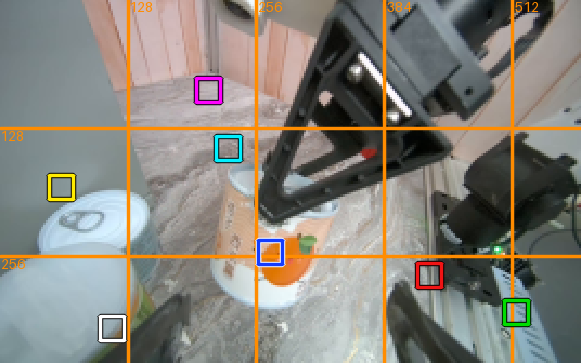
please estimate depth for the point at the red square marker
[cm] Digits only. 27.7
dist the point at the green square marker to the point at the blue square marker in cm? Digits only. 35.5
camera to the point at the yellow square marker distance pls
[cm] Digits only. 17.8
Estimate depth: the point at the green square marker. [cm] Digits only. 25.7
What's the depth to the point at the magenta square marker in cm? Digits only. 57.4
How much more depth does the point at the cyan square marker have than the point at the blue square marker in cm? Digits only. 28.7
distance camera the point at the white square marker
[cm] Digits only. 11.4
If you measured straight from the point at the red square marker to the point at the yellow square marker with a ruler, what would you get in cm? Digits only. 42.1
